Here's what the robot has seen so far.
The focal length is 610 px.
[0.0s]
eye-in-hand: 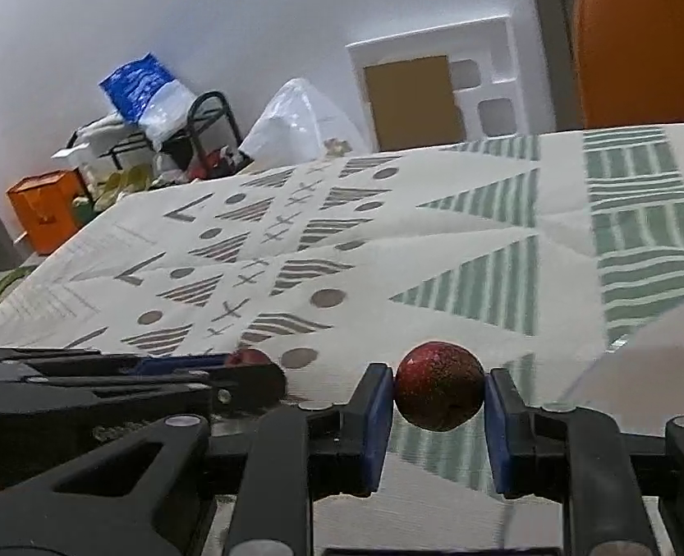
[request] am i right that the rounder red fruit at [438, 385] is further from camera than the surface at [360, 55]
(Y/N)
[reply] N
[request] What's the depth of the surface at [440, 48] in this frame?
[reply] Around 1.56 m
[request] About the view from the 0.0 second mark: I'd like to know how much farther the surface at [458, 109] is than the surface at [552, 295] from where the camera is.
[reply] Around 1.37 m
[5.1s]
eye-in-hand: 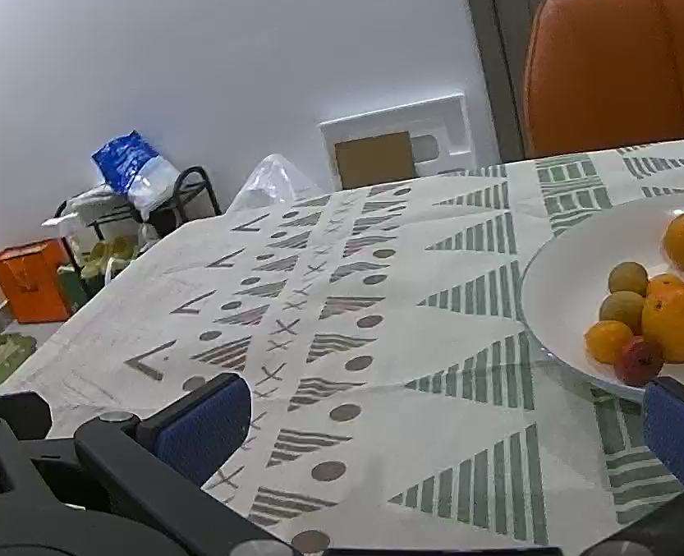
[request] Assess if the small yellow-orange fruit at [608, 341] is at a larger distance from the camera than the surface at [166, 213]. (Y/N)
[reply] N
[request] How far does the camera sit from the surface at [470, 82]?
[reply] Around 1.75 m
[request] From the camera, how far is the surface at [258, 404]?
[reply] Around 0.39 m
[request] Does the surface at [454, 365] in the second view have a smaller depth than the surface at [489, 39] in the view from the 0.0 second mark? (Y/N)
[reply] Y
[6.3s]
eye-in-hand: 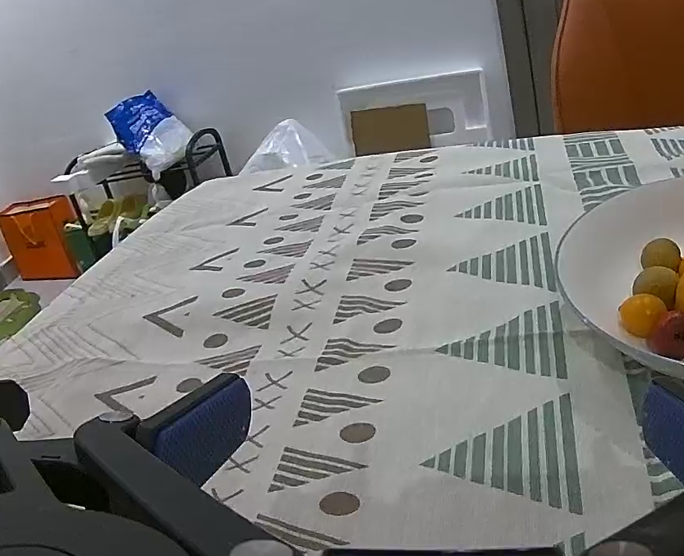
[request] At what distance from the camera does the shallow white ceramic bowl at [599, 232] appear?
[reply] Around 0.36 m
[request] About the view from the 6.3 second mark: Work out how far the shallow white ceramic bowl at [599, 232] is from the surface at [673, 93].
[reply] Around 0.53 m
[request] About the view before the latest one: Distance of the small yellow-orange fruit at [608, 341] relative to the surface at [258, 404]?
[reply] Around 0.22 m
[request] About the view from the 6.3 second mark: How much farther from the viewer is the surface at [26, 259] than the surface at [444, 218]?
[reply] Around 2.12 m
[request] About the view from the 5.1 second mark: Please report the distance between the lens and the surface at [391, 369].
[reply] Around 0.38 m
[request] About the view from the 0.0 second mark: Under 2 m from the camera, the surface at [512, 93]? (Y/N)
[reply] Y
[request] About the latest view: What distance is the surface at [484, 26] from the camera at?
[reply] Around 1.67 m
